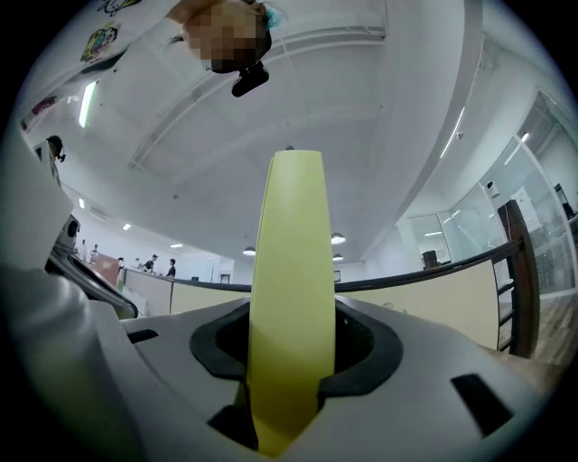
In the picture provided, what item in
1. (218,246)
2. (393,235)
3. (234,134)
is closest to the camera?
(234,134)

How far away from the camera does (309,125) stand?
211.6 centimetres

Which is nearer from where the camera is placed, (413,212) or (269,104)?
(269,104)

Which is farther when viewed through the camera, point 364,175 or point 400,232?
point 364,175

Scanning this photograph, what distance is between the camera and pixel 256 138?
91.31 inches

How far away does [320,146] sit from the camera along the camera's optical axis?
2.524 metres

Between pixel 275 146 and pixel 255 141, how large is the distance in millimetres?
415

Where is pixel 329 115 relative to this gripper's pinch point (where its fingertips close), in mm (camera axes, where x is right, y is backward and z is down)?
(587, -1804, -2054)

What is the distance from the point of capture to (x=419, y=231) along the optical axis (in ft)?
9.040

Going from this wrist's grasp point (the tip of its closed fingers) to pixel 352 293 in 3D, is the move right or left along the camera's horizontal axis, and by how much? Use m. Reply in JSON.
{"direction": "right", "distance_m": 0.210}

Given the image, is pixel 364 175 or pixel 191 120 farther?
pixel 364 175

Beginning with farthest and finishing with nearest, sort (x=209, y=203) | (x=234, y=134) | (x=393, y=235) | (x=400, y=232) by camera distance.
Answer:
(x=209, y=203) → (x=393, y=235) → (x=400, y=232) → (x=234, y=134)

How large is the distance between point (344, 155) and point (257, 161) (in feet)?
6.373

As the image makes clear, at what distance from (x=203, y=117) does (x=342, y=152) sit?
286.3 cm

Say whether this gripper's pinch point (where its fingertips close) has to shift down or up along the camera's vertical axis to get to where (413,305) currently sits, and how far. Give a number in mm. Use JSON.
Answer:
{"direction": "down", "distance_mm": 208}

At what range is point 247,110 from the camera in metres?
1.809

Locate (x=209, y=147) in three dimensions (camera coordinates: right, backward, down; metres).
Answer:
(-1.841, -2.377, -1.779)

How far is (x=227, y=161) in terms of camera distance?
2730mm

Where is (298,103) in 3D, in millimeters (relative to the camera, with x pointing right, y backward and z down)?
(45, -1749, -2080)

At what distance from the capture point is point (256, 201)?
4120 mm

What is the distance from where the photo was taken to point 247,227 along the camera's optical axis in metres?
5.429

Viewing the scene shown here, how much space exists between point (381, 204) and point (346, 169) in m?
1.189

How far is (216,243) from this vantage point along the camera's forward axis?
4.869 m

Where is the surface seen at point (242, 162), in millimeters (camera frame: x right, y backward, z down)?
(-1218, -2817, -1545)

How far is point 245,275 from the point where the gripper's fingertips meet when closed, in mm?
6496

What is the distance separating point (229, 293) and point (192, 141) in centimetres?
327.5

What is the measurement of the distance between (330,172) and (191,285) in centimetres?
341.8
